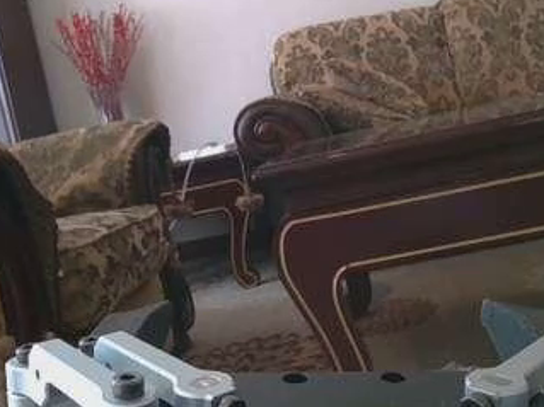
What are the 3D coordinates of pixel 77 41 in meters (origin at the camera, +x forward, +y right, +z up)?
(3.015, -0.875, 0.732)

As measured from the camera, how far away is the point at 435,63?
2788mm

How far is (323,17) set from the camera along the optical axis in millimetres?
3114

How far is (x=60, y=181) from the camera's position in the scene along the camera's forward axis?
1.779m

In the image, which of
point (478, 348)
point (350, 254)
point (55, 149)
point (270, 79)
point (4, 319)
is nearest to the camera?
point (4, 319)

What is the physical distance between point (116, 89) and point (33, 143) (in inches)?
51.84

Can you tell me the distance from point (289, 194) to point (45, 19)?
2.568 meters

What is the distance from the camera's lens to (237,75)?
3.197 metres

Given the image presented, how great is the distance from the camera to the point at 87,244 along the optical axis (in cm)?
127.7

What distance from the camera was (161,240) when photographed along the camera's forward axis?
64.99 inches

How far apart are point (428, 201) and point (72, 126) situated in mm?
2503

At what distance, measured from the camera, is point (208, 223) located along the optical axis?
319.1cm

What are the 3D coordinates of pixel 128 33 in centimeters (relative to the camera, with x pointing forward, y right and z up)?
(318.2, -68.2, 81.5)

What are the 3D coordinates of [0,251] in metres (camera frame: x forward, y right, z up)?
(1.054, -0.417, -0.073)

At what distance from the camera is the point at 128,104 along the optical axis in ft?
10.753

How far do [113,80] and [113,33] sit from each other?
0.249 meters

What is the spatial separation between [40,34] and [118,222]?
85.84 inches

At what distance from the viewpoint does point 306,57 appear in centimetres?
285.6

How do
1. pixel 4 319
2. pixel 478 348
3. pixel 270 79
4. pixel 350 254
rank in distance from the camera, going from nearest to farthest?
pixel 4 319 → pixel 350 254 → pixel 478 348 → pixel 270 79

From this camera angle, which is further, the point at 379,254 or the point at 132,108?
the point at 132,108

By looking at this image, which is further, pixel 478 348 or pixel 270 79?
pixel 270 79

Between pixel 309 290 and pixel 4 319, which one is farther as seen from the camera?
pixel 309 290

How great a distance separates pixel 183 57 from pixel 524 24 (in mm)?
1560
